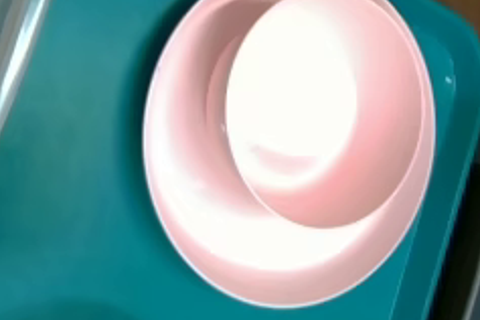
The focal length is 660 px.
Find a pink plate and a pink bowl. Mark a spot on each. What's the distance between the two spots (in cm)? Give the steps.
Pink plate: at (282, 264), depth: about 36.7 cm
Pink bowl: at (329, 84), depth: about 38.0 cm
Difference in the image plane: about 10.5 cm
Depth difference = 38.0 - 36.7 = 1.3 cm
Total distance = sqrt(difference in the image plane^2 + depth difference^2) = sqrt(10.5^2 + 1.3^2) = 10.6 cm
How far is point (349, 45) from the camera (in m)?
0.378
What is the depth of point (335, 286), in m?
0.373
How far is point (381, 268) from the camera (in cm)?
41.1
